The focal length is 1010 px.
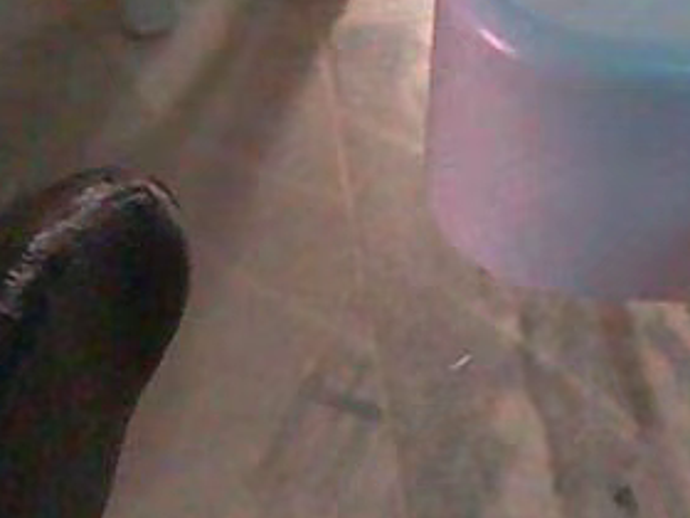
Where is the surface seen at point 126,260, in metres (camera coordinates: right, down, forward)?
(-0.019, 0.000, 0.091)

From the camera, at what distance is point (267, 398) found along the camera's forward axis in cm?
95.3

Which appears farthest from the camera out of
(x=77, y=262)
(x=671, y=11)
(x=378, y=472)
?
(x=378, y=472)

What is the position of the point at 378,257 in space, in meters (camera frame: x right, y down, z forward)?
(0.035, -0.002, 1.038)

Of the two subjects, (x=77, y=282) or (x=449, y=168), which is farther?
(x=449, y=168)

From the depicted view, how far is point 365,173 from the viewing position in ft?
3.637

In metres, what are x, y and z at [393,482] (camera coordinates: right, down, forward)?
(0.043, 0.193, 0.897)

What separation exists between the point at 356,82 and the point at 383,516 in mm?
536

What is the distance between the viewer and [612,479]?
2.889 ft

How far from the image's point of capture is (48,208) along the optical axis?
8.5 cm

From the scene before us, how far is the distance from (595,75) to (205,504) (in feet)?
2.686

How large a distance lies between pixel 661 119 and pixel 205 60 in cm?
114.9

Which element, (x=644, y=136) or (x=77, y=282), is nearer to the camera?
(x=77, y=282)

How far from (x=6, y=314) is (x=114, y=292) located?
0.017 metres

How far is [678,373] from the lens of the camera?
3.070ft

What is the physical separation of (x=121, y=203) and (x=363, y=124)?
3.525 ft

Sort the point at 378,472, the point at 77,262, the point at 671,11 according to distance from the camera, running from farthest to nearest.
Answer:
the point at 378,472, the point at 671,11, the point at 77,262

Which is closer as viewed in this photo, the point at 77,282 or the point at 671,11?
the point at 77,282

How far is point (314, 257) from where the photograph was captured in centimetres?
104.4

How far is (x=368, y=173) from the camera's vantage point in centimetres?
110.8

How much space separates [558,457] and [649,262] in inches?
30.90

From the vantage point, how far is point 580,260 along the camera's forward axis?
0.481 feet

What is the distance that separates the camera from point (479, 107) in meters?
0.142
